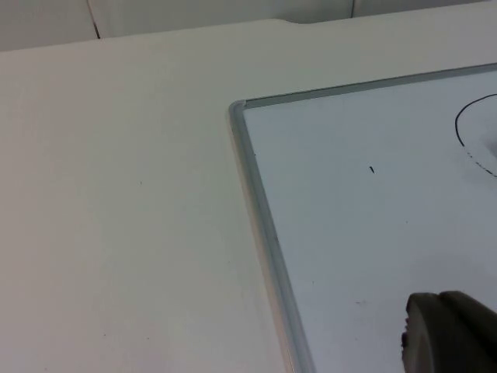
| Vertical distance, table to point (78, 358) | 0 mm. |
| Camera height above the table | 378 mm. |
